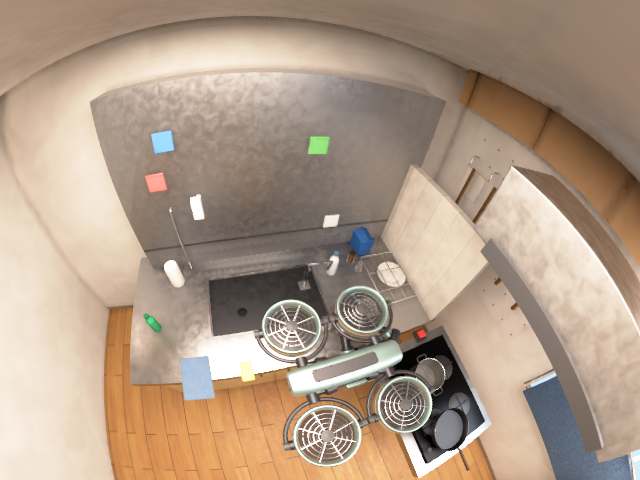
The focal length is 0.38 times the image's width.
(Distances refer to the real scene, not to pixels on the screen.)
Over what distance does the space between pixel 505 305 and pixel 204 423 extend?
9.353 feet

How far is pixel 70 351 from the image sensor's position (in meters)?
1.161

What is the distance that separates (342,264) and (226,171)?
3.847 ft

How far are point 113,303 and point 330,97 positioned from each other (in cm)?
306.4

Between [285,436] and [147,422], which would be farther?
[147,422]

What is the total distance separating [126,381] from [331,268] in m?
2.446

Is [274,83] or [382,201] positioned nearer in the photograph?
[274,83]

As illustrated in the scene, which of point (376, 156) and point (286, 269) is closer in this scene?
point (376, 156)

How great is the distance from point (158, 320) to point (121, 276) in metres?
0.984

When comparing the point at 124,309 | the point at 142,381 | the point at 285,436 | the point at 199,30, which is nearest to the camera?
the point at 285,436

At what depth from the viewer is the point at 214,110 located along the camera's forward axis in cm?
102.7

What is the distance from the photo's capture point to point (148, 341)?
1.250m

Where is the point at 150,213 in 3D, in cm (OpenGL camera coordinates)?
(-111.1, 17.4, -130.4)

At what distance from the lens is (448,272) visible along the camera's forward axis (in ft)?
4.913

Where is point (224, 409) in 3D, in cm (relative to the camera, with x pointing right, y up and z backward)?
(-88.8, -157.5, -173.1)

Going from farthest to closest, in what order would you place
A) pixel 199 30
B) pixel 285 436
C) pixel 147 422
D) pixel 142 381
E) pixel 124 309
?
pixel 124 309, pixel 147 422, pixel 142 381, pixel 199 30, pixel 285 436

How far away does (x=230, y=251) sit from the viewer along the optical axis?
1.804 metres

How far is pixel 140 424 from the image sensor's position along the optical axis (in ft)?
4.481

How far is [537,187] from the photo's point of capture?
522 millimetres

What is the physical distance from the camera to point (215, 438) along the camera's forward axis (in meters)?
1.510

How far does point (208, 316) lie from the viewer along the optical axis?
1.468 meters

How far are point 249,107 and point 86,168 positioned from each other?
4.095ft

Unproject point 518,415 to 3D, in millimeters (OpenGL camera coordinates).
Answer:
(1804, -1595, -1228)
